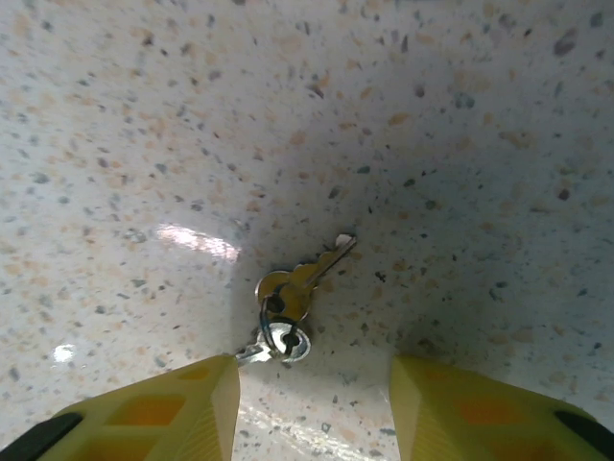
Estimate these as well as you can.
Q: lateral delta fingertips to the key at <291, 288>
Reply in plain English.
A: The side offset from the fingertips to the key at <291, 288> works out to 0.6 cm left.
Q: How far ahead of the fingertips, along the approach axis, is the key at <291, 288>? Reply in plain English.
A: The approach depth from the fingertips to the key at <291, 288> is about 0.8 cm.
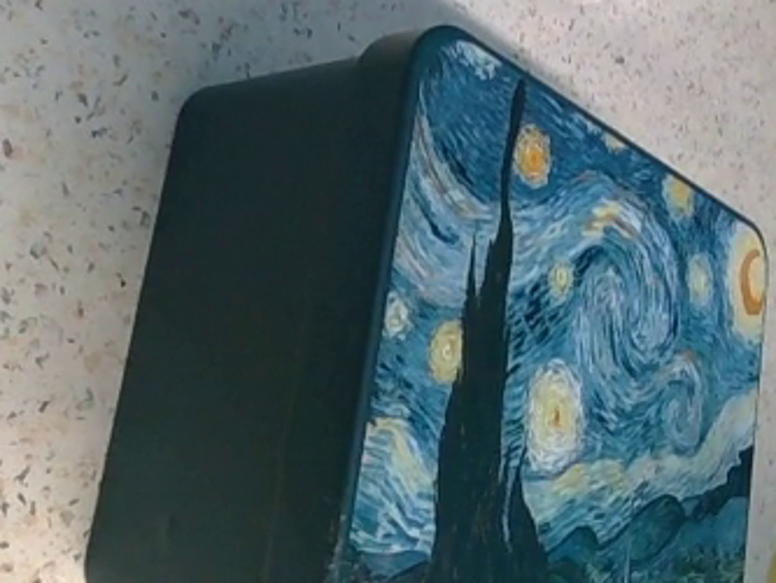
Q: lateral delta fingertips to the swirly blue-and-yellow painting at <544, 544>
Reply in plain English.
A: The side offset from the fingertips to the swirly blue-and-yellow painting at <544, 544> works out to 4.6 cm right.
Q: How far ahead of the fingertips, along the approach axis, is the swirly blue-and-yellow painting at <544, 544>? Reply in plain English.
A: The approach depth from the fingertips to the swirly blue-and-yellow painting at <544, 544> is about 6.8 cm.
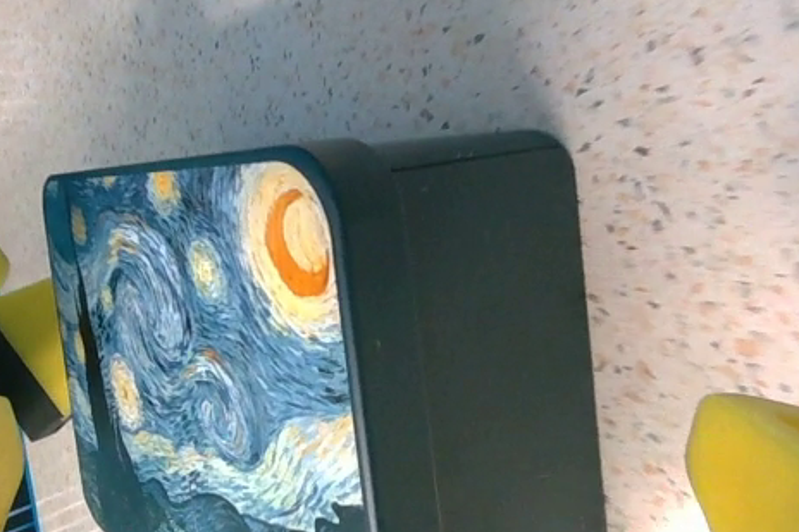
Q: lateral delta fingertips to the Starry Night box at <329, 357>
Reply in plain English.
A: The side offset from the fingertips to the Starry Night box at <329, 357> works out to 0.4 cm left.
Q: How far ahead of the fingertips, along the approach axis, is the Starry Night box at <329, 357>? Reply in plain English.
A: The approach depth from the fingertips to the Starry Night box at <329, 357> is about 2.3 cm.
